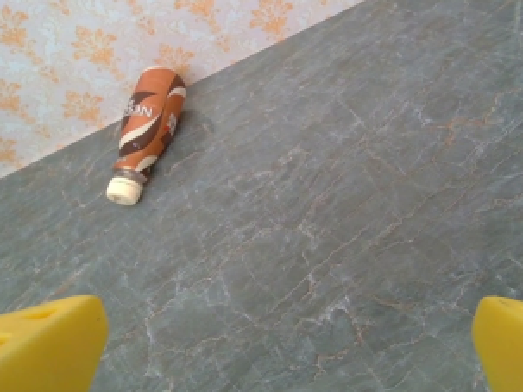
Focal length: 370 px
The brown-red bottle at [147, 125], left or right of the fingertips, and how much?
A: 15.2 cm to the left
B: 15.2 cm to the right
A
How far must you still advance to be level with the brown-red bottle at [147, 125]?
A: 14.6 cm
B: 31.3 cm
B
